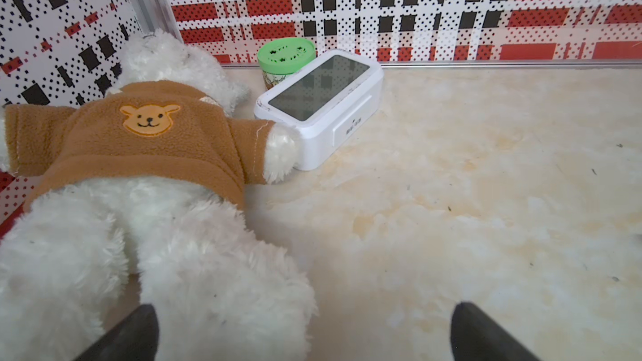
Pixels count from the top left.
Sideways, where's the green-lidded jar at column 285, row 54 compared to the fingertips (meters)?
left by 0.020 m
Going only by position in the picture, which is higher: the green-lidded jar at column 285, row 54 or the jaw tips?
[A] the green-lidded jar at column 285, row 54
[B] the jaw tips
[A]
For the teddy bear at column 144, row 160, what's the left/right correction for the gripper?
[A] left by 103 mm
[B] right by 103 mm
[A]
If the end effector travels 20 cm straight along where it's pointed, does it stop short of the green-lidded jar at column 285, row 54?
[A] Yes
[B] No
[A]
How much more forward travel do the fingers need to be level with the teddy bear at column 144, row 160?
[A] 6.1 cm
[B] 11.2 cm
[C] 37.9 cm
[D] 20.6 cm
[B]
